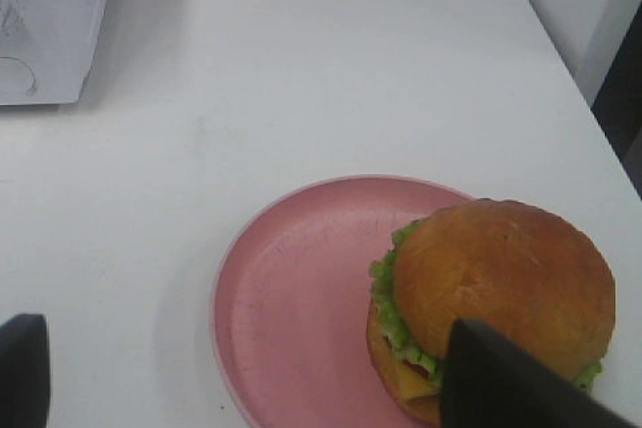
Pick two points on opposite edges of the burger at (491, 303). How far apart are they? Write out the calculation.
Real size ≈ 11.7 cm
Opposite edges: (367, 333), (612, 275)
Size in the image = √((612 − 367)² + (333 − 275)²) = 252 px
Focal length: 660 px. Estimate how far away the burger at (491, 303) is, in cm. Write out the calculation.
Distance from the camera = focal length × real size ÷ size in the image = 660 × 11.7 ÷ 252 = 30.6 cm
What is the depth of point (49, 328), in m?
0.416
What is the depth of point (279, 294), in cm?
40.1
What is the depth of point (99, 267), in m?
0.444
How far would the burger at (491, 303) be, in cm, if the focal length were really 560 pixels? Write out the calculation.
Distance from the camera = focal length × real size ÷ size in the image = 560 × 11.7 ÷ 252 = 26.0 cm
